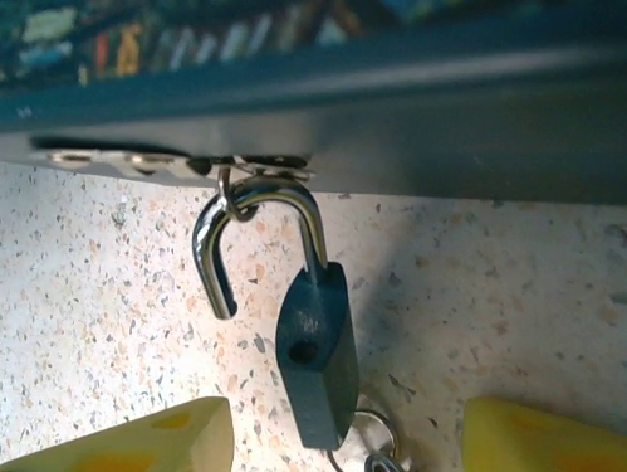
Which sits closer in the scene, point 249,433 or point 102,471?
point 102,471

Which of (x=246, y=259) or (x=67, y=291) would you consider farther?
(x=67, y=291)

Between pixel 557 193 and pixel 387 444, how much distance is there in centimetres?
6.3

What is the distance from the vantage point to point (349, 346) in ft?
0.290

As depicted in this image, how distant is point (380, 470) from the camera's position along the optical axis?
104 mm

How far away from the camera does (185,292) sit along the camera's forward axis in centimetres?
14.5

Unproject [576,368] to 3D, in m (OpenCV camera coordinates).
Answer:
(0.046, 0.023, 0.082)

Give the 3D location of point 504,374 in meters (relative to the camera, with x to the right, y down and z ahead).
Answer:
(0.036, 0.026, 0.090)

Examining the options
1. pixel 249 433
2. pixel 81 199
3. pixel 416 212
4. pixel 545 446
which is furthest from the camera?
pixel 81 199

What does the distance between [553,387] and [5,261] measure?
217 mm

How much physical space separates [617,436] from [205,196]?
0.112 metres

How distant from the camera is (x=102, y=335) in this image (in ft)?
0.552

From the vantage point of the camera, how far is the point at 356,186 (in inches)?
3.83

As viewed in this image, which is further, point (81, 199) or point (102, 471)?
point (81, 199)

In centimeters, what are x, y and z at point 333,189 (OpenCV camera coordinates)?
(0.4, -1.0, 10.5)

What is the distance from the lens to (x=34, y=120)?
45 mm

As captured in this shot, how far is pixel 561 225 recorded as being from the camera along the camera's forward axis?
85 millimetres

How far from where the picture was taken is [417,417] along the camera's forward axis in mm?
100

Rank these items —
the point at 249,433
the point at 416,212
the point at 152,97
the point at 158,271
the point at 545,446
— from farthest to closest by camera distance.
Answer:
1. the point at 158,271
2. the point at 249,433
3. the point at 416,212
4. the point at 545,446
5. the point at 152,97

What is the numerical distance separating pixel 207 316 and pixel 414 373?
0.063 m

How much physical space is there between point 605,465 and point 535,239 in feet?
0.125

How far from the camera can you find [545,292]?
0.283 feet

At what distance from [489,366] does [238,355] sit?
2.61 inches
